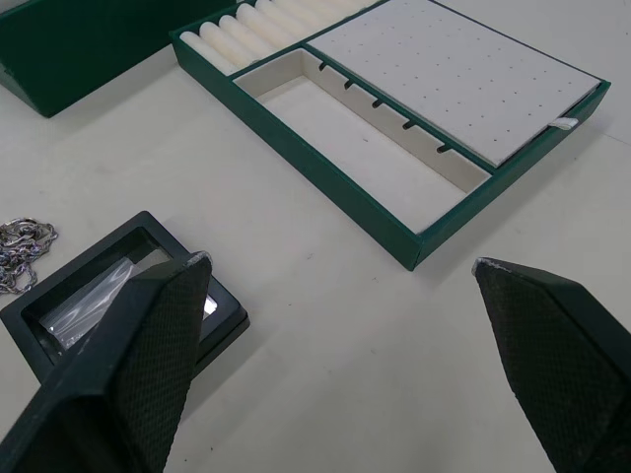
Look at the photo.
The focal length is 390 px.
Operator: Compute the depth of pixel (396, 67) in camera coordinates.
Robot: approx. 0.225 m
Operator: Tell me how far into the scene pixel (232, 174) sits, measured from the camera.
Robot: approx. 0.211 m
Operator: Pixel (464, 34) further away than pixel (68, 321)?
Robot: yes
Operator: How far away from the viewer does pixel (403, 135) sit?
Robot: approx. 0.207 m
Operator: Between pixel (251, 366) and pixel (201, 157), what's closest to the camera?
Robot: pixel (251, 366)
